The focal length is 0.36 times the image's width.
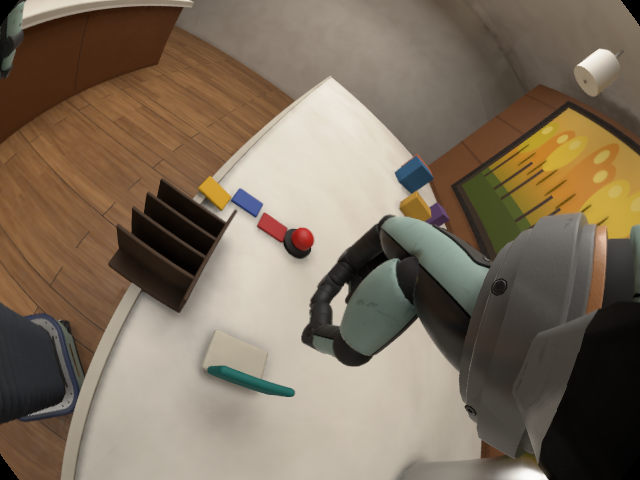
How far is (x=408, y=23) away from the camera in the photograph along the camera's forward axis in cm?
223.5

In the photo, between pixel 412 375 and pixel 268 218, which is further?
pixel 412 375

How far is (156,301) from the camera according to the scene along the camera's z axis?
0.937 feet

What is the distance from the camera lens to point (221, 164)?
5.720ft

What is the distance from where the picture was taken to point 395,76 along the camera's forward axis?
293.8 cm

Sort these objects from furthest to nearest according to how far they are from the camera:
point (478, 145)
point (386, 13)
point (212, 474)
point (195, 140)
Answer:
1. point (386, 13)
2. point (478, 145)
3. point (195, 140)
4. point (212, 474)

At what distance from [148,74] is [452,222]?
3487 millimetres

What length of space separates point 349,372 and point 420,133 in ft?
13.650

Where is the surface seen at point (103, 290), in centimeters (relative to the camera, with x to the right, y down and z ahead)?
(-109.3, 25.5, 78.9)

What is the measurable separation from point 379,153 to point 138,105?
210.8 cm

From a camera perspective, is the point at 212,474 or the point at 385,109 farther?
the point at 385,109

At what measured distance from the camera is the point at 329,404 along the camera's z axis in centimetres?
38.4

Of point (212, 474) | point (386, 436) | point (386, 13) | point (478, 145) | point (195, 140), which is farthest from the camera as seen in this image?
point (386, 13)

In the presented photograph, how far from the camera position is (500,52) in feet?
6.786

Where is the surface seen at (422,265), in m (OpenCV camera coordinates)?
(0.033, 0.008, 0.070)

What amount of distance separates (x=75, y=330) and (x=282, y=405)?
1.132 meters

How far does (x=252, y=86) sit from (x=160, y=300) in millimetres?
3536

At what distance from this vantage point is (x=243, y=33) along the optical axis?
263.5 centimetres

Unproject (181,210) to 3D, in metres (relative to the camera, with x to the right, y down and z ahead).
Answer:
(-0.234, -0.050, 0.341)

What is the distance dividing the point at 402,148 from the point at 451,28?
99.21 inches

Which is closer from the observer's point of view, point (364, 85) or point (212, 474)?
point (212, 474)

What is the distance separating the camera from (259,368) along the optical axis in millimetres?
325

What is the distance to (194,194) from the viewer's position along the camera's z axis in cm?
144.5
